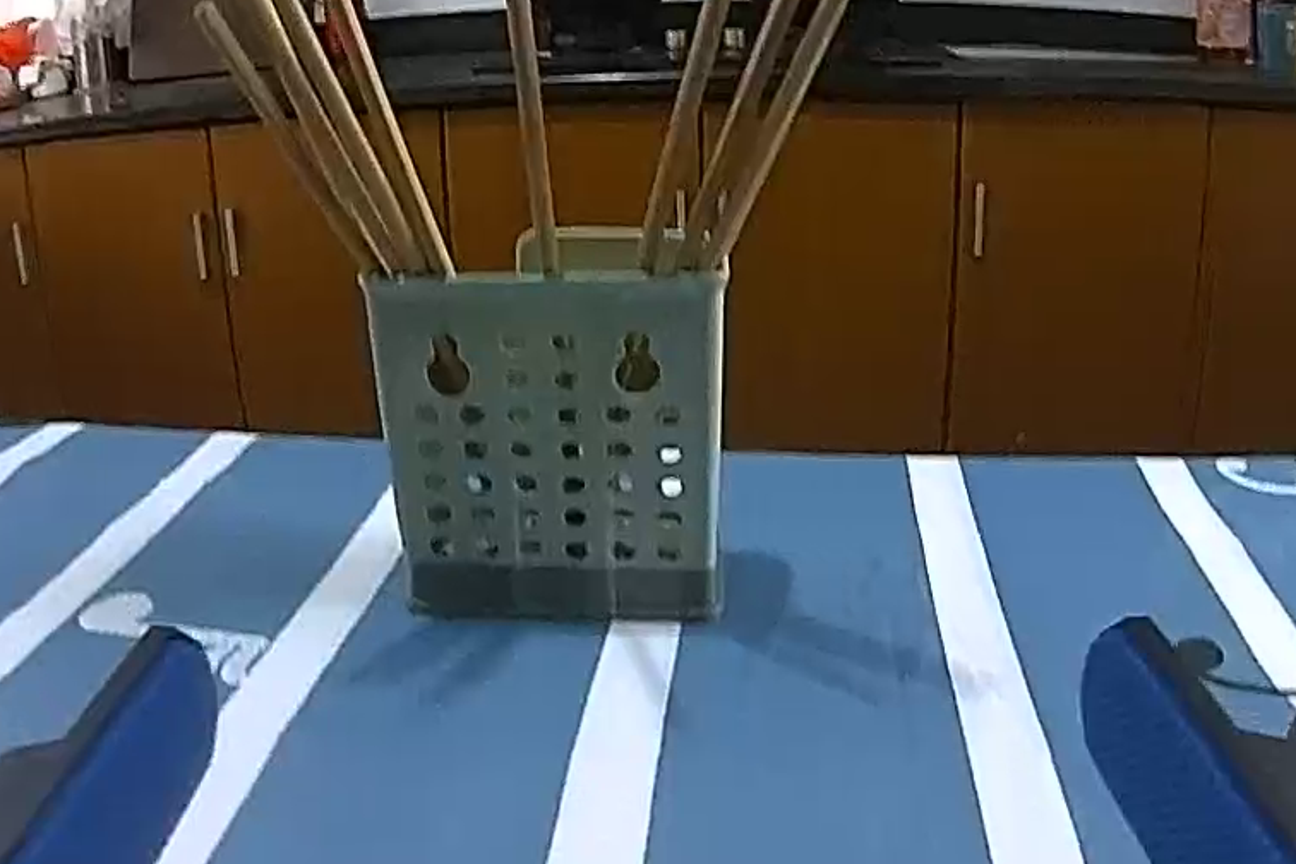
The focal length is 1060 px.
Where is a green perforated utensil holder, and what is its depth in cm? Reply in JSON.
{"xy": [547, 414], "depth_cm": 38.6}
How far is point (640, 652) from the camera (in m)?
0.391
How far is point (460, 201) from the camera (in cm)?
153.5
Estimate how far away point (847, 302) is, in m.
1.558
